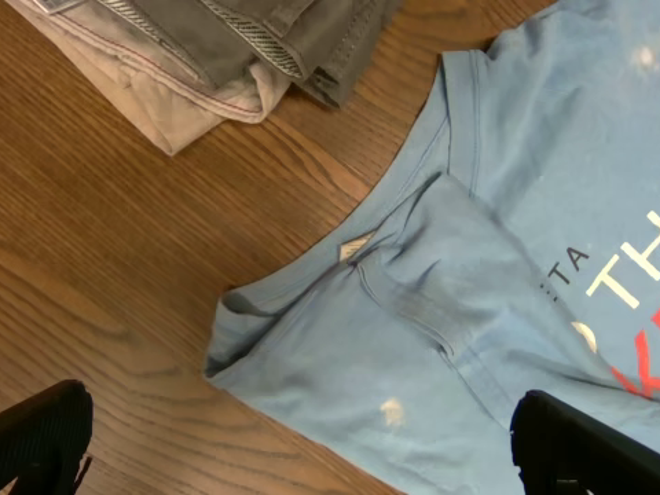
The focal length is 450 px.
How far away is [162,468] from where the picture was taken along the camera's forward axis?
0.276 meters

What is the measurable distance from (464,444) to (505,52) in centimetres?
24.1

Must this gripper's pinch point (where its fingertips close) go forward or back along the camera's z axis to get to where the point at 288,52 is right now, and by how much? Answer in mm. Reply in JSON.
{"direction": "forward", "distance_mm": 90}

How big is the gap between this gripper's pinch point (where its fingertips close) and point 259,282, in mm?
183

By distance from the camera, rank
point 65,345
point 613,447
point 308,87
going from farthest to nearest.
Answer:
1. point 65,345
2. point 308,87
3. point 613,447

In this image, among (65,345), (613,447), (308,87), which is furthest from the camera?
(65,345)

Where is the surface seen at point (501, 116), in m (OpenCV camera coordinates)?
(0.104, -0.080, 0.277)

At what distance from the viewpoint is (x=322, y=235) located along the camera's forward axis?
0.276 metres

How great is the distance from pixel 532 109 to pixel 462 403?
0.186m

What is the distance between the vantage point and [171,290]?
272mm

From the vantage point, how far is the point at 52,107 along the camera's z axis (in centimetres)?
26.2

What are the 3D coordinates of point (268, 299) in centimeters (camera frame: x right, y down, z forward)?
(-3.8, 3.2, 27.4)

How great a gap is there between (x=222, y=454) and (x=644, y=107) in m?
0.338

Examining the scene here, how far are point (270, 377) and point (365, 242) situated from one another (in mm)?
100

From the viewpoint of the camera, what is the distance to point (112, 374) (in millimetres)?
271

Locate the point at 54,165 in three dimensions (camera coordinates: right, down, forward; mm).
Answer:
(-169, -50, 264)

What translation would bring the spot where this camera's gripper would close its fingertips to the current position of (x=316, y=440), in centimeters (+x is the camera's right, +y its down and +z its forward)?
(-0.2, 8.6, 18.2)

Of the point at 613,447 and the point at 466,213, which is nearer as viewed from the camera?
the point at 613,447

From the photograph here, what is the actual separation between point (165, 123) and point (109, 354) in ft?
0.480

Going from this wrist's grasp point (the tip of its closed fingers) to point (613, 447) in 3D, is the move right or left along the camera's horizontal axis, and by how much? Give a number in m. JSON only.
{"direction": "right", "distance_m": 0.049}

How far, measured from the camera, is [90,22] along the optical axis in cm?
23.9

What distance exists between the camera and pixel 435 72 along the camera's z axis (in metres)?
0.276

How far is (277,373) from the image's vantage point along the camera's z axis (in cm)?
27.1

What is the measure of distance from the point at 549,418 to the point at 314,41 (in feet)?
0.534

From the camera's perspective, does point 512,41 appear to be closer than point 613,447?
No

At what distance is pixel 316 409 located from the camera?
0.905 ft

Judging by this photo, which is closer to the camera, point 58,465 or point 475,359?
point 58,465
